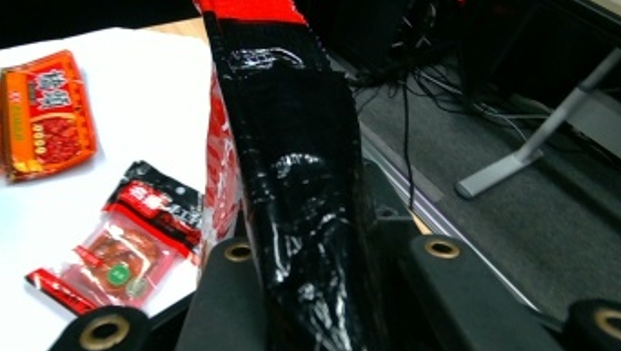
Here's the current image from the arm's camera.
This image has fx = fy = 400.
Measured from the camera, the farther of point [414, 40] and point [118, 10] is point [414, 40].
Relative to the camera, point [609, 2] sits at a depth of 92 cm.
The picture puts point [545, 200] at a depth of 158 cm.
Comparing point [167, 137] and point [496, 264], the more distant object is point [496, 264].
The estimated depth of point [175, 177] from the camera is 43 cm.
